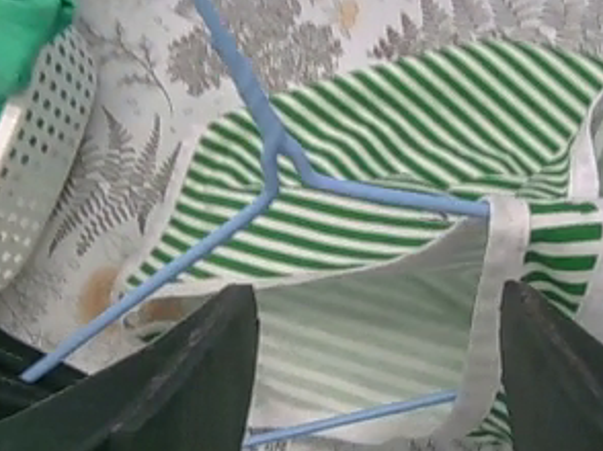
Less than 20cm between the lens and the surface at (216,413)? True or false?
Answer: true
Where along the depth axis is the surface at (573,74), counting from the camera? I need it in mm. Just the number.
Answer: 400
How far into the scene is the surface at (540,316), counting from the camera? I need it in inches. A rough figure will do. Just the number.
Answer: 5
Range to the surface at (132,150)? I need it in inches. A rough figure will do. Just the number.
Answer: 20
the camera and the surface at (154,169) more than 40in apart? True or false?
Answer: false
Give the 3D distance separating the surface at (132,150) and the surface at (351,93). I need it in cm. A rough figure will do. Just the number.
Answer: 16
